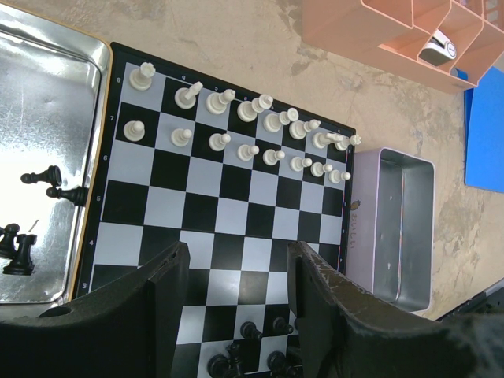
What's the distance from my viewpoint to the tray near [17, 95], in inches? About 9.4 inches.
Sideways, where's the tray near [17, 95] compared to the fingertips, in inches? Left: 6.5 inches.
